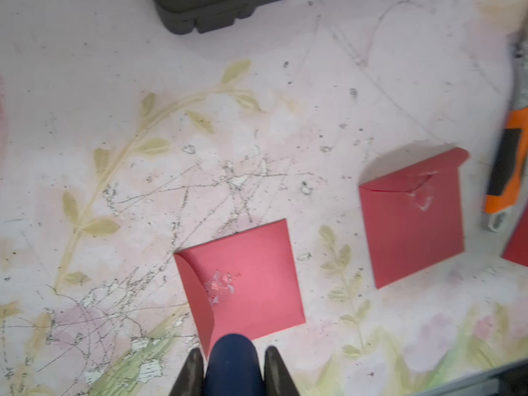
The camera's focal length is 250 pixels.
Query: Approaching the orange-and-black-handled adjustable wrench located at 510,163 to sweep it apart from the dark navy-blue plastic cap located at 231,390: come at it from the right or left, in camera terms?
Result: left
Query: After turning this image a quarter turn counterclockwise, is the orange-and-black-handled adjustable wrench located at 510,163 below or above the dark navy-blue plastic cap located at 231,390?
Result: above
